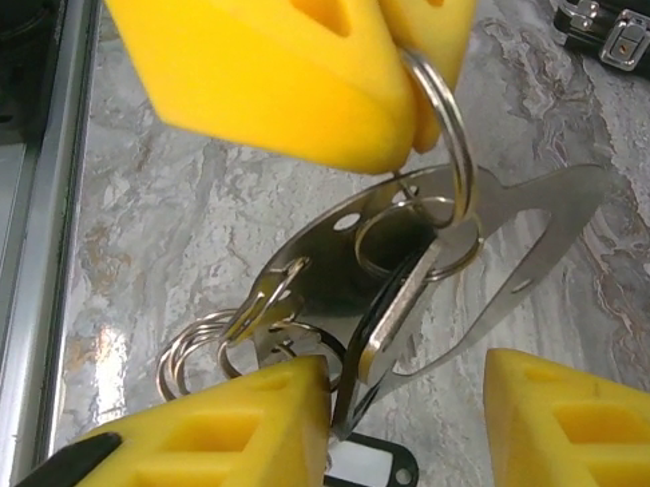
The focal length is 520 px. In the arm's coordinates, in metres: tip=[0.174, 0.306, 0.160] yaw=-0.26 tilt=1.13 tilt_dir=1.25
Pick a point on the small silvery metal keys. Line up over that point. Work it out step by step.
Small silvery metal keys: at (399, 320)
Going straight down, the gripper lands at: (408, 377)
Offset right in the image ≈ -0.003 m
Offset up in the image ≈ 0.007 m
Image right, in the arm's axes = (cos(yaw), sin(yaw)) = (cos(-0.26), sin(-0.26)) = (0.966, -0.257)
Image up, in the arm's axes = (-sin(yaw), cos(yaw)) = (0.257, 0.966)
Move = offset right × image right + offset up × image up = -0.003 × (0.966, -0.257) + 0.007 × (0.257, 0.966) = (-0.001, 0.008) m
Target = tip + move = (0.174, 0.306) + (-0.001, 0.008) = (0.173, 0.314) m
Distance to move = √((-0.001)² + 0.008²) = 0.008 m
Lined up to begin with (within 0.02 m)? 0.008 < 0.02, so yes
